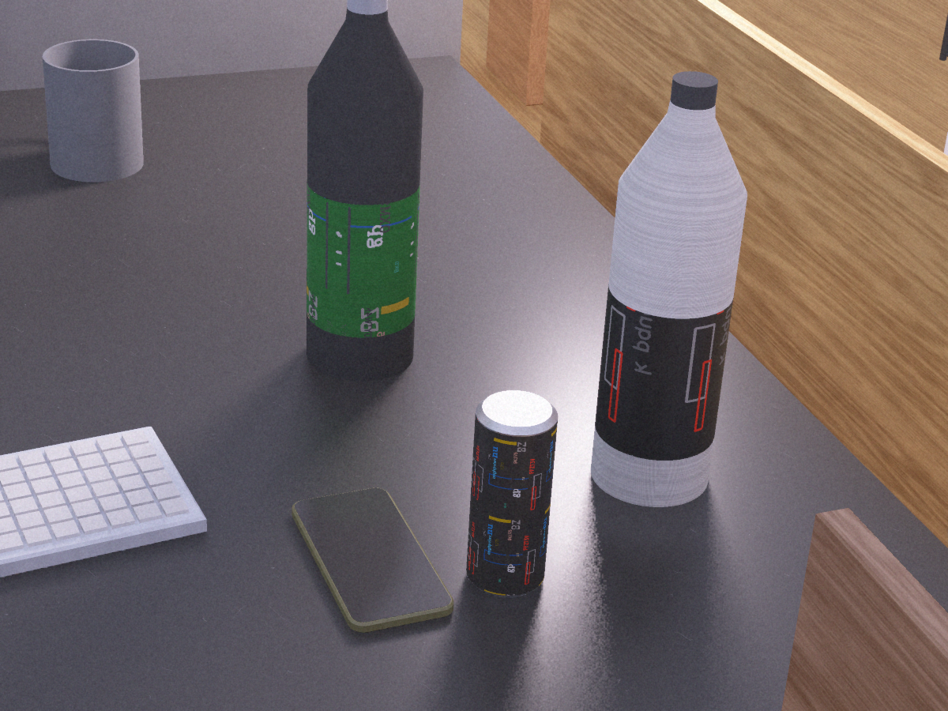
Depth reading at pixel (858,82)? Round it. about 4.1 m
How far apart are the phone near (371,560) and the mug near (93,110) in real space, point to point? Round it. about 0.7 m
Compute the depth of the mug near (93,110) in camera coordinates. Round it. about 1.7 m
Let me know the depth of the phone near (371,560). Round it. about 1.2 m
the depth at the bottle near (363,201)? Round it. about 1.3 m
